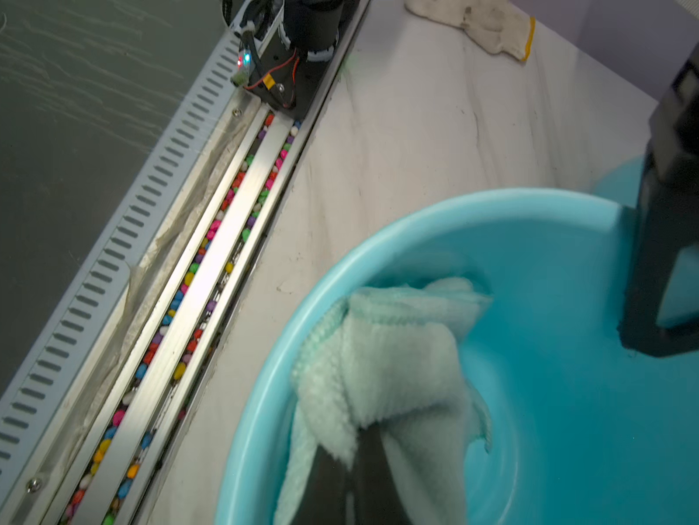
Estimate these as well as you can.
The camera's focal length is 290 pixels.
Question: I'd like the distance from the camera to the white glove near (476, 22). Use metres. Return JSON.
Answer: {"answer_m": 0.442}

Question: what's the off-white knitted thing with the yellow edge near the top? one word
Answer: glove

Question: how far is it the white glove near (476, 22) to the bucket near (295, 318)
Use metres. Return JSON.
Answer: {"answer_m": 0.539}

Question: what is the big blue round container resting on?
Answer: a white marbled surface

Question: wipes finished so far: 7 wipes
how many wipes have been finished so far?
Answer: 7 wipes

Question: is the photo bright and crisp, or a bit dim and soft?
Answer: a bit dim and soft

